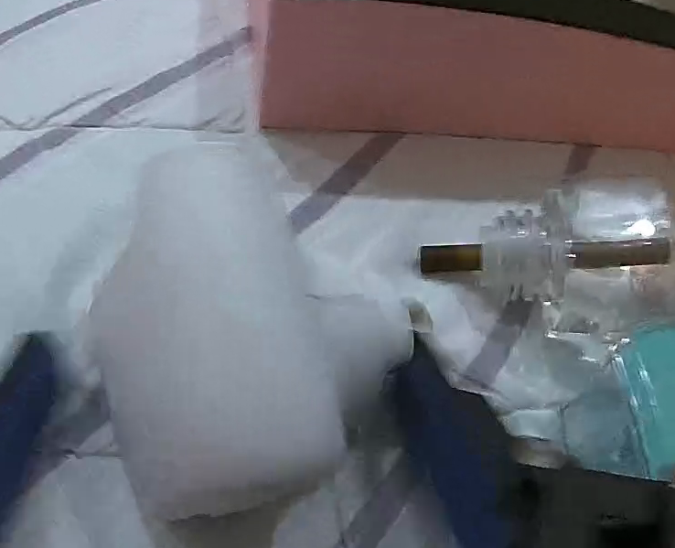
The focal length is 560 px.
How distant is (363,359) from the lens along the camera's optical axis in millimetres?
102

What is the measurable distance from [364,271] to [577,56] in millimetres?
100

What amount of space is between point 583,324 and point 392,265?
0.055 metres

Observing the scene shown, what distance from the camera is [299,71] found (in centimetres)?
15.2

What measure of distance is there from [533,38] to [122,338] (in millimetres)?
141

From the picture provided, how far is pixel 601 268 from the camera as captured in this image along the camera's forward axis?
13.8cm

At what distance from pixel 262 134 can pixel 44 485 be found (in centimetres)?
11.3

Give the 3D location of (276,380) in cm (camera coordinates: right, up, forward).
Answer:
(-0.9, -1.6, 8.3)

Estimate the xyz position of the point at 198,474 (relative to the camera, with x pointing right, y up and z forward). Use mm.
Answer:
(-19, -30, 78)

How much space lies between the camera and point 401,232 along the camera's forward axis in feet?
0.492

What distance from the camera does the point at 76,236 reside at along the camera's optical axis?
0.414 feet

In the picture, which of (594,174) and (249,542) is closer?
(249,542)

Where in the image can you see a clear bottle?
(588, 241)

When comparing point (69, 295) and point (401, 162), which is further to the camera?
point (401, 162)

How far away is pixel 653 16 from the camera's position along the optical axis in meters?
0.153

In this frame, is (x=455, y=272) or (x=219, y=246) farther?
(x=455, y=272)

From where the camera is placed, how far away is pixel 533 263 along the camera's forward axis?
137 mm

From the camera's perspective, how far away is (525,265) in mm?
137
